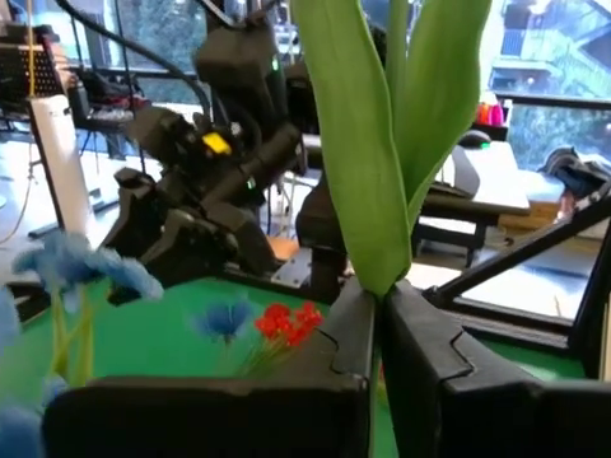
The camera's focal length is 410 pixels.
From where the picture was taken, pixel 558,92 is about 2774 millimeters away.
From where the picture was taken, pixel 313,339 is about 75 millimeters away.
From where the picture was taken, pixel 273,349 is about 501 millimeters away.
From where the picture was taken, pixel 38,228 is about 3007 millimeters away.
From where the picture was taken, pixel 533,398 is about 36 millimeters away.
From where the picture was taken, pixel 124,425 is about 37 millimeters away.
